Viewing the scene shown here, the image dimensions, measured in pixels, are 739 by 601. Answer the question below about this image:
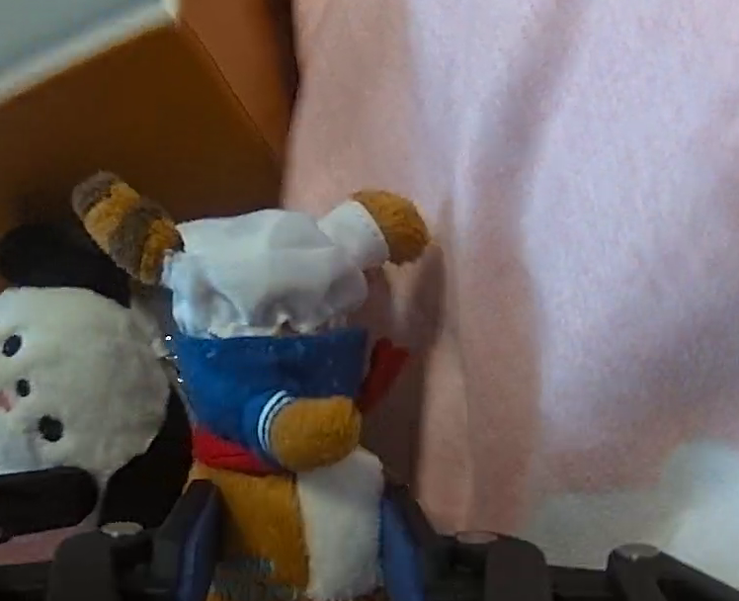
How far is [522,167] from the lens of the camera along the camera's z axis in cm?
14.3

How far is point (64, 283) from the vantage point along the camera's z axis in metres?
0.223

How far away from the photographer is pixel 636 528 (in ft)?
0.415

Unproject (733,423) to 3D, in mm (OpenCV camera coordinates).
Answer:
(59, 19, 108)

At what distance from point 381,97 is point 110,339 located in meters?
0.105

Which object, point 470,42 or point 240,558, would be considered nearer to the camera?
point 240,558

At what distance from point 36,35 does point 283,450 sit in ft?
1.254

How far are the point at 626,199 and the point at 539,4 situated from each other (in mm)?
45

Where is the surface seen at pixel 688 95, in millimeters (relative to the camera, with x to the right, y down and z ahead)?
(51, -32, 106)

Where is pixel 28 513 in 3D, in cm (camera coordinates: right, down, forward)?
(-9.3, 5.8, 18.1)

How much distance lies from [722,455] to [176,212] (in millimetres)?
190

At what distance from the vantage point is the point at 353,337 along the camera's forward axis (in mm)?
141

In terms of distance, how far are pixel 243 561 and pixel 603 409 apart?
7.1cm

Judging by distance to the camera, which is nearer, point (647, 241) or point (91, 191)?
point (647, 241)

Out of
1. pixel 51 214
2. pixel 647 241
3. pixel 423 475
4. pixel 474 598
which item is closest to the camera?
pixel 474 598

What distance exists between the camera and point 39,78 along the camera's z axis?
0.618 ft

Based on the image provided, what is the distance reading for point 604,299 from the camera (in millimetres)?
126

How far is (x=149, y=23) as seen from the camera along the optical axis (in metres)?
0.181

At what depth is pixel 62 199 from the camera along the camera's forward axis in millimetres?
230

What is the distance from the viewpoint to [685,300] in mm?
111

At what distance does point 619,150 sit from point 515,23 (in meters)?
0.039

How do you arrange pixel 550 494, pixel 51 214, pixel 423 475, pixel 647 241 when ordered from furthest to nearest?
1. pixel 51 214
2. pixel 423 475
3. pixel 550 494
4. pixel 647 241

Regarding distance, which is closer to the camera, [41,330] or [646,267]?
[646,267]
